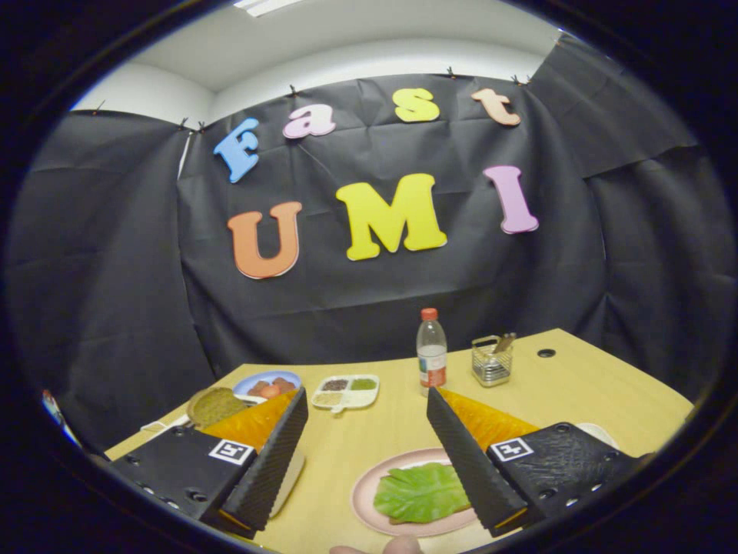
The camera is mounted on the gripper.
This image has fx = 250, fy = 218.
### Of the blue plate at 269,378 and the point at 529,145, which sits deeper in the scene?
the point at 529,145

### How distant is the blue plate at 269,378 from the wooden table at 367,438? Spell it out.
forty-two centimetres

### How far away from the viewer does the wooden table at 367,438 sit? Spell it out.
thirty-seven centimetres

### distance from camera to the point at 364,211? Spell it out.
eighty-nine centimetres

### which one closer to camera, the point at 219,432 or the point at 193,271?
the point at 219,432

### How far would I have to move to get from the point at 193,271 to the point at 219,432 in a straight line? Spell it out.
one hundred four centimetres

